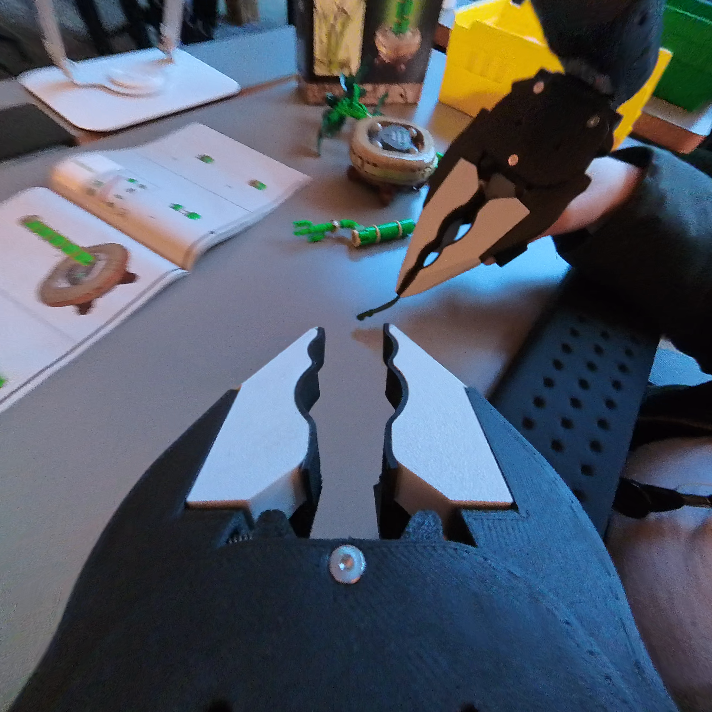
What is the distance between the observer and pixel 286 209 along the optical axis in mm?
326

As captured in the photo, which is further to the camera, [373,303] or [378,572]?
[373,303]

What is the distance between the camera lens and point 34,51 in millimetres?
1803

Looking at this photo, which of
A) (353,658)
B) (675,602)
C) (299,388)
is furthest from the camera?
(675,602)

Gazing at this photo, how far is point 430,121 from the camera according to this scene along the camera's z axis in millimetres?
471

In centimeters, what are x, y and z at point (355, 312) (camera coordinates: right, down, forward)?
(-0.1, -4.0, 27.0)

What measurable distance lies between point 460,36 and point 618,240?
0.422 metres

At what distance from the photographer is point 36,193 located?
279mm

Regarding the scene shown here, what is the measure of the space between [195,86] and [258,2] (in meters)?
3.342

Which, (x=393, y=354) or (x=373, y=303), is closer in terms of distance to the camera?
(x=393, y=354)

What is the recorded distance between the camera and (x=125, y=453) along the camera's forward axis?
190 millimetres

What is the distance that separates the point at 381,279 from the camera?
0.963ft

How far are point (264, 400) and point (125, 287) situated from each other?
0.768 ft

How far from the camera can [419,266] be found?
0.236 meters

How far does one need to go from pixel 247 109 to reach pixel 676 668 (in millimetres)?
688

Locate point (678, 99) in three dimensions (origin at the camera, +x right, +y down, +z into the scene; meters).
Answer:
(0.633, -0.504, 0.587)

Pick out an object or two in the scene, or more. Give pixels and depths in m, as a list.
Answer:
- upright printed box [362,42]: 0.405 m
- leafy green sprig [345,108]: 0.373 m
- open instruction booklet [161,200]: 0.285 m
- black perforated mat [577,404]: 0.227 m
- grey counter [115,443]: 0.192 m
- yellow bin [497,73]: 0.436 m

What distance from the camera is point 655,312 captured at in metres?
0.259
